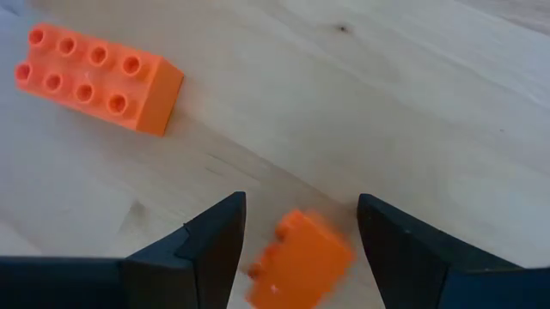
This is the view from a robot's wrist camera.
gripper-frame in-plane gripper move to the small orange block seen at column 296, row 263 (centimetres; positive means right and down) ... [-0.3, 1.5]
